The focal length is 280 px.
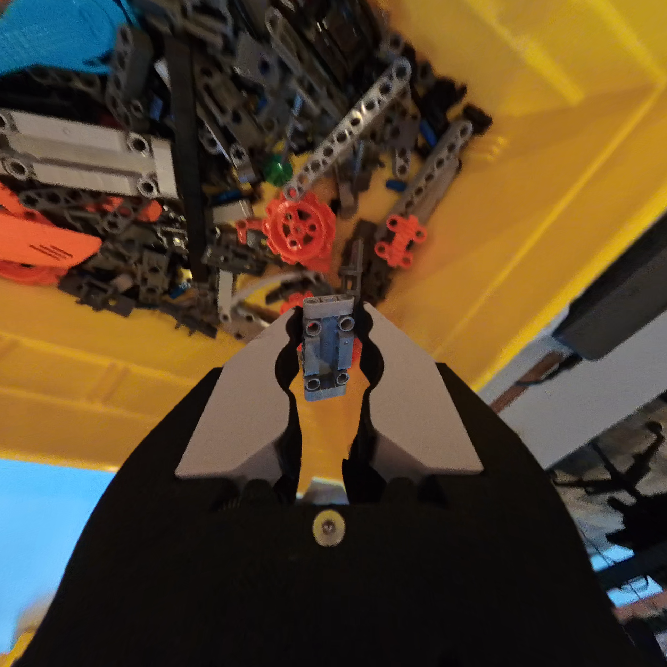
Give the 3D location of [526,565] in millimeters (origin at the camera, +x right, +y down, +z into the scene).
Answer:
(32, 38, 46)

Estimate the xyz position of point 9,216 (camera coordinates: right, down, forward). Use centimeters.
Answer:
(-14.4, -5.2, 12.5)

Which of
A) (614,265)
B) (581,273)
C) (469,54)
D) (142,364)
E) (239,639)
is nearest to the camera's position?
(239,639)

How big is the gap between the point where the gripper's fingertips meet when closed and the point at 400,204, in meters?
0.071

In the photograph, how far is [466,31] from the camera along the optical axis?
10.2 cm

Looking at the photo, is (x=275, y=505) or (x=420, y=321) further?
(x=420, y=321)

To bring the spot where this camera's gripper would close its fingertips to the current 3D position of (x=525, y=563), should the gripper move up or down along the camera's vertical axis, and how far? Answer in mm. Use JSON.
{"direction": "down", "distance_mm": 51}

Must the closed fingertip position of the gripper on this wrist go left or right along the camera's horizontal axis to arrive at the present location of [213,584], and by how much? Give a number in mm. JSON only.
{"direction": "left", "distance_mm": 17}

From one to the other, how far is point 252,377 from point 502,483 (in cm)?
7.2

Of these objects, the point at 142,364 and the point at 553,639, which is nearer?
the point at 553,639

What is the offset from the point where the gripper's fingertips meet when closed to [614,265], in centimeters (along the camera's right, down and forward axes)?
(20.5, -3.6, 4.9)

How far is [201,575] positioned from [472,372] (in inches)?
4.27

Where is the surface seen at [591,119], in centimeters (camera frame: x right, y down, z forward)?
(9.2, -7.7, 10.0)

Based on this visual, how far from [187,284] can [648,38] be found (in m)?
0.206

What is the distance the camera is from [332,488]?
12.47 inches

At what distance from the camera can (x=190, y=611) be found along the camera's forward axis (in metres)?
0.041

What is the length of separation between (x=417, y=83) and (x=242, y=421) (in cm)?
16.7

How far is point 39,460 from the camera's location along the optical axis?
10.9cm

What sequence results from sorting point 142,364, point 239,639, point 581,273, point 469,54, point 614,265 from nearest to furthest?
point 239,639
point 581,273
point 469,54
point 142,364
point 614,265

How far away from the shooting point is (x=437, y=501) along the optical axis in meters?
0.060

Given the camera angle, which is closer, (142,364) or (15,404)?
(15,404)

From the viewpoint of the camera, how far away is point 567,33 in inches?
3.33

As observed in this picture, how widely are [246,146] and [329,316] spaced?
0.087 meters

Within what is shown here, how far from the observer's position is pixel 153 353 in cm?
16.2

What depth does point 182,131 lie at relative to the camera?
115 mm

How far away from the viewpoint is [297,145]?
0.132 m

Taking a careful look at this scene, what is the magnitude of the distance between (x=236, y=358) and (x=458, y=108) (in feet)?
0.539
